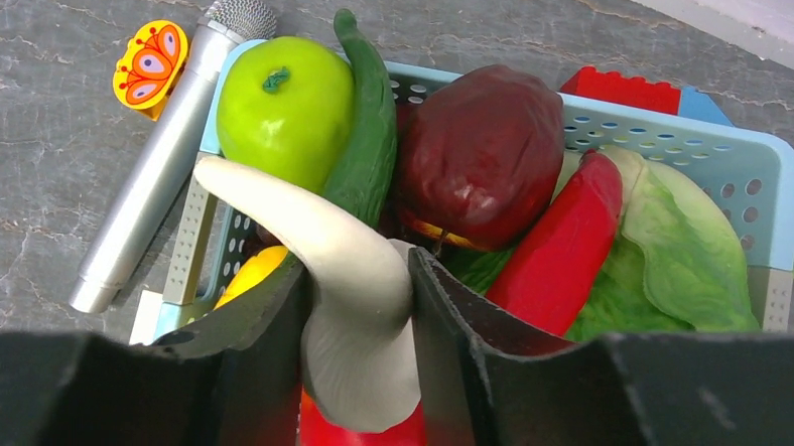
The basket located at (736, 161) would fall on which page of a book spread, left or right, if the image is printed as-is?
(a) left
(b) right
b
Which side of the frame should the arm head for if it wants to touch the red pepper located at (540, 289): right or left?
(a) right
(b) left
a
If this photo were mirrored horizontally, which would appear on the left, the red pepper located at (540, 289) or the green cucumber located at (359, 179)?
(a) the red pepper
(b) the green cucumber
a
